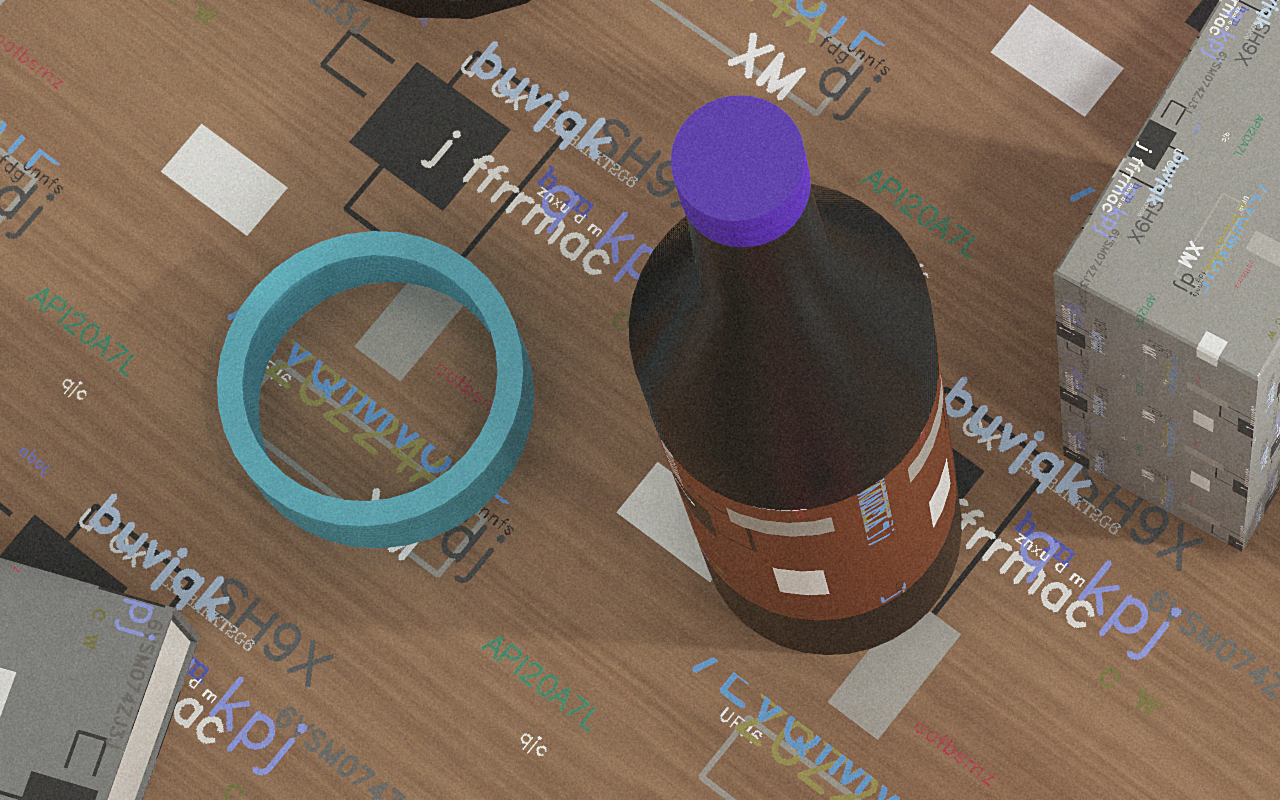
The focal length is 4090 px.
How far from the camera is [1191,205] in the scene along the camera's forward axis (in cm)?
104.4

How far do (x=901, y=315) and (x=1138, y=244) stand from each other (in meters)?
0.078

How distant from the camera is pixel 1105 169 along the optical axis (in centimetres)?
122.1

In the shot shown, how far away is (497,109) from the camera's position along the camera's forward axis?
1249 millimetres

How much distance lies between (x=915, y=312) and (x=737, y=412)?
52 millimetres

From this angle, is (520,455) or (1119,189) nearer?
(1119,189)

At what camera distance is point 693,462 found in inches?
40.61

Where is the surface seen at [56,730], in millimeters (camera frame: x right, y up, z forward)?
(-167, -94, 1169)

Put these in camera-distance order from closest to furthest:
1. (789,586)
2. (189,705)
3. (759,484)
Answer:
1. (759,484)
2. (789,586)
3. (189,705)

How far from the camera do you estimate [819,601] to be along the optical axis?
1.128 m

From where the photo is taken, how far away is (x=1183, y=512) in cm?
117.7

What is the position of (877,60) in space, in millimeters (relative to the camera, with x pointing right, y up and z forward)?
(72, 103, 1240)

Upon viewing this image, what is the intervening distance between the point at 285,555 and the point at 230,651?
0.108ft

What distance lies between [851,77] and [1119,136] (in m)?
0.083

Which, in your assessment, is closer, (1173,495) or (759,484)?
(759,484)

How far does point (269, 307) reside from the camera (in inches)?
47.71

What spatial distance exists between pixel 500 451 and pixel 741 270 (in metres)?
0.264

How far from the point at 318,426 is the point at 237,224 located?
0.071m

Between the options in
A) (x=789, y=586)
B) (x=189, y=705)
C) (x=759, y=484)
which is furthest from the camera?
(x=189, y=705)

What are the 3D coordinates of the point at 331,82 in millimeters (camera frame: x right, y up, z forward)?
(-95, 98, 1258)

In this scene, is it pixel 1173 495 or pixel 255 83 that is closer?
pixel 1173 495

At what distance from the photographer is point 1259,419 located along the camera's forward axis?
3.503ft

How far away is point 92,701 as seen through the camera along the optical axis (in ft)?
3.840
